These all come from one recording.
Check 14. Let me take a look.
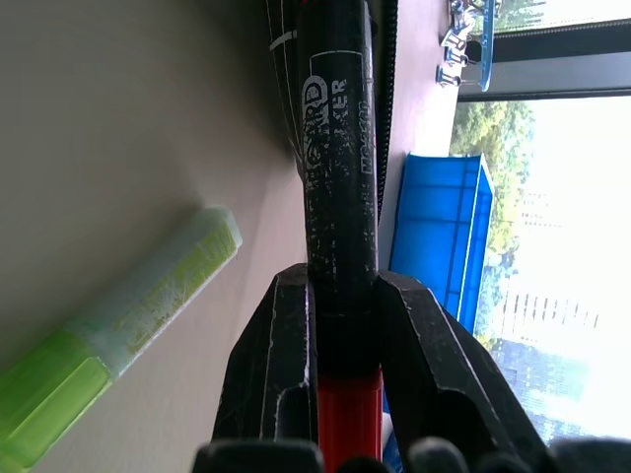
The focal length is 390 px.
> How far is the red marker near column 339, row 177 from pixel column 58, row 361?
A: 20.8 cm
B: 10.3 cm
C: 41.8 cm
B: 10.3 cm
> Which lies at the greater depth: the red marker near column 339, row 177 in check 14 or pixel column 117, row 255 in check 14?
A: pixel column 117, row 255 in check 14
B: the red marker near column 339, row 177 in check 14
A: pixel column 117, row 255 in check 14
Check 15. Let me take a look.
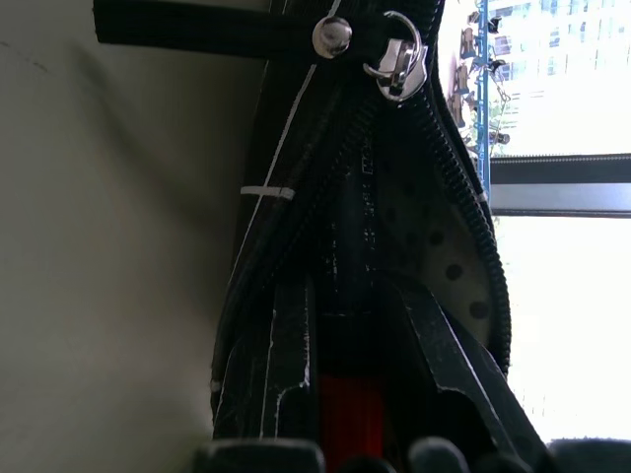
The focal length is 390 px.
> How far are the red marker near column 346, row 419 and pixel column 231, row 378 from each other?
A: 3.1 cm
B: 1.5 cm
A: 3.1 cm
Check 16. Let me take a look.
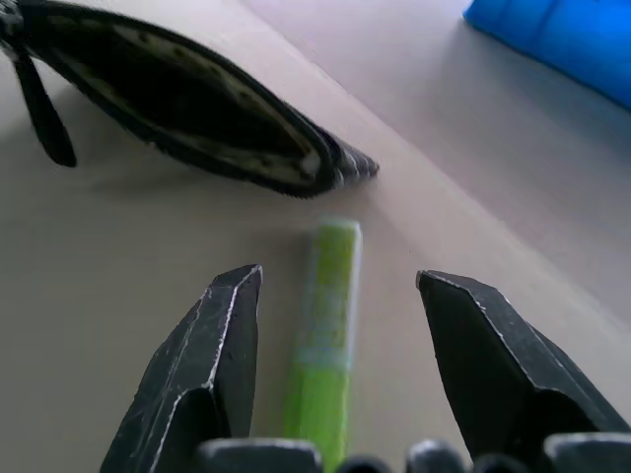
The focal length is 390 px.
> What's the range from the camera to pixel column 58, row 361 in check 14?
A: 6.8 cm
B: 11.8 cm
B: 11.8 cm
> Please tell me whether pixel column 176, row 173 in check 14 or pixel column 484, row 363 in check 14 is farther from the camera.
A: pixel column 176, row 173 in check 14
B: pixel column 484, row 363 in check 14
A: pixel column 176, row 173 in check 14
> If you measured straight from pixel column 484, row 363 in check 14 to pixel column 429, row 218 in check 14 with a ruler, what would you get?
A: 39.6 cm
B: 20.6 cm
A: 39.6 cm
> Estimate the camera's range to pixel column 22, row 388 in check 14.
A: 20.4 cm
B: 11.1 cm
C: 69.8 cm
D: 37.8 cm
B: 11.1 cm
